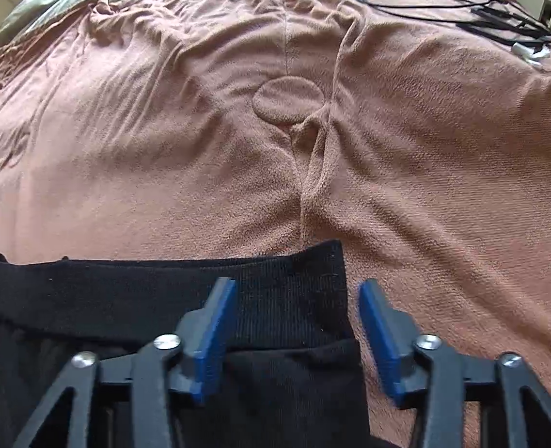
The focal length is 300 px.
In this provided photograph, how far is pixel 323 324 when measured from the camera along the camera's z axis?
12.3 centimetres

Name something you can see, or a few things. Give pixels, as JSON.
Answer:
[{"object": "rumpled brown blanket", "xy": [469, 182]}]

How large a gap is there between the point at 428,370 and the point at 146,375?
0.066 metres

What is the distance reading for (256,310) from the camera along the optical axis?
5.07 inches

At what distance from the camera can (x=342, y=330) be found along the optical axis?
0.120 meters

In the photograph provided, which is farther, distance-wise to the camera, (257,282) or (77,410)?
(257,282)

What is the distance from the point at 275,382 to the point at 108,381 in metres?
0.072

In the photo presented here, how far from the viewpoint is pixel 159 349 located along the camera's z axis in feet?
0.229

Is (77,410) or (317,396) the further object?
(317,396)

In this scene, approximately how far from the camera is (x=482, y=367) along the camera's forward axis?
0.060 meters

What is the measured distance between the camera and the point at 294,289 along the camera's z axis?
13.1 cm

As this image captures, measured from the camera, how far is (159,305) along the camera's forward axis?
0.140 m

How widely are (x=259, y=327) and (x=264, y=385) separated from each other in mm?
25

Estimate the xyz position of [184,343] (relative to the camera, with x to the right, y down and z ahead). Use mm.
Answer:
(-24, 32, 75)

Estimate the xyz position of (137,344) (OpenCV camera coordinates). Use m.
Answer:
(-0.068, 0.059, 0.130)

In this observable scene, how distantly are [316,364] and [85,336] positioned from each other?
0.122 meters

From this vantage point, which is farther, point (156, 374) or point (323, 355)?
point (323, 355)

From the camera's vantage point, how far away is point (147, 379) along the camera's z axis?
0.194 feet
